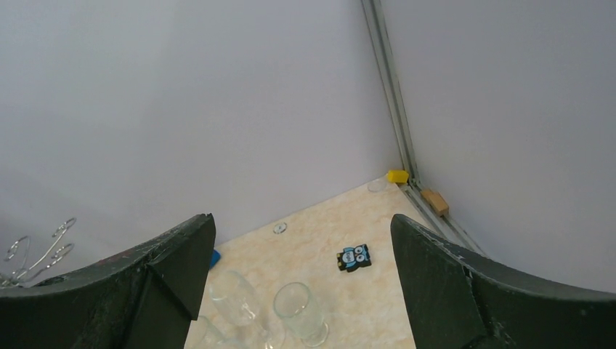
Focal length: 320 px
[request] quick check: the spot at (574, 29) or the spot at (40, 129) closer to cam?
[reply] The spot at (574, 29) is nearer.
[request] Is the spot at (536, 182) out past 90cm from the camera?
[reply] no
[request] depth check: the spot at (373, 107) vs the spot at (450, 26), which is farther
[reply] The spot at (373, 107).
